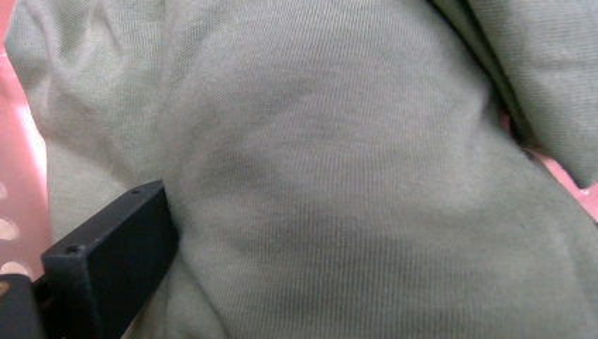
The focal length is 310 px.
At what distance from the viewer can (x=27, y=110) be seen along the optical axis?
12.6cm

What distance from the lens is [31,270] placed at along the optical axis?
3.75 inches

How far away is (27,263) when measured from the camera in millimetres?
95

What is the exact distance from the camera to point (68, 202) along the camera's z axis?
0.095 meters

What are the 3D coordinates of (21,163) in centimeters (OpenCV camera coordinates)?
(-10.4, -0.3, 11.4)

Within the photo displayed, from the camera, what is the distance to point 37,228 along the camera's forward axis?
0.321 feet

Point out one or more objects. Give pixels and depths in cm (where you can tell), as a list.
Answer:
- pink basket wall (19, 175): 11.0 cm
- cloth (353, 175)

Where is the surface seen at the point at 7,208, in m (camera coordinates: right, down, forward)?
(-0.095, 0.013, 0.100)

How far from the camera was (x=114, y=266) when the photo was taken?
0.064 metres

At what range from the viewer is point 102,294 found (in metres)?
0.060

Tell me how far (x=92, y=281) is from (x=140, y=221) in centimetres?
1.8

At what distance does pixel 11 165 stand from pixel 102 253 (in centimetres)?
8.3

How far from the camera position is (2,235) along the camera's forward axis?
0.307 ft
